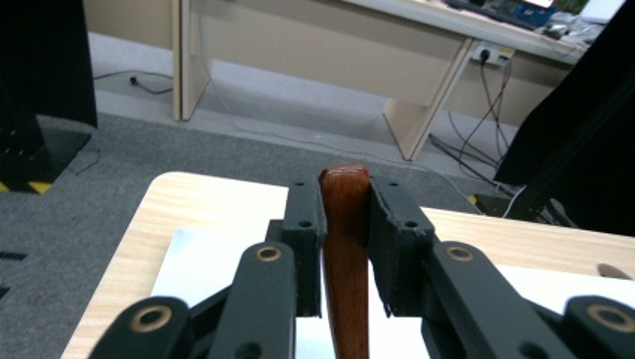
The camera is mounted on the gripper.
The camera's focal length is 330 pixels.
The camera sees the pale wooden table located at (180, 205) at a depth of 0.315 metres.
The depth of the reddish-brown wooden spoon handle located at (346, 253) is 0.092 metres.
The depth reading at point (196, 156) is 1.396 metres.
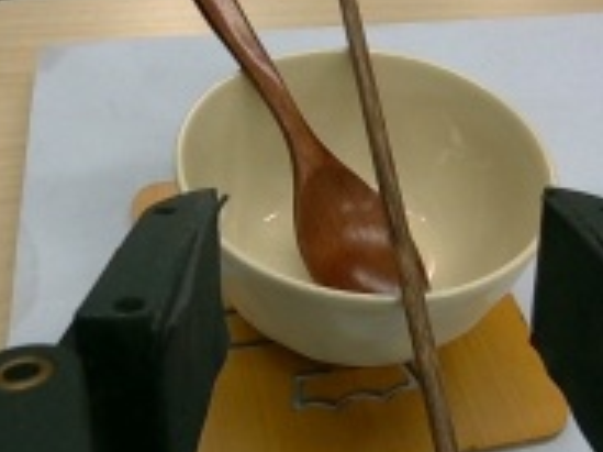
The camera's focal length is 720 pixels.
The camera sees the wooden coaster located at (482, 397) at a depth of 0.241 metres.
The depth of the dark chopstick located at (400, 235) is 0.193 metres.
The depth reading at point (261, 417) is 0.234 metres.
